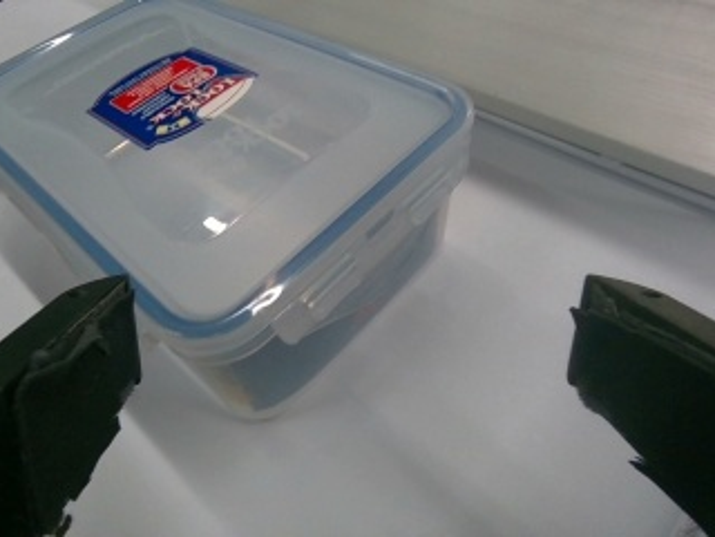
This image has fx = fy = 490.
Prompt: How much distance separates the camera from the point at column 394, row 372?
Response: about 17.9 centimetres

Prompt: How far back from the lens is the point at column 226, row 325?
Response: about 12.3 centimetres

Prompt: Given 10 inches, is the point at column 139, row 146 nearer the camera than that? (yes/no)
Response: yes

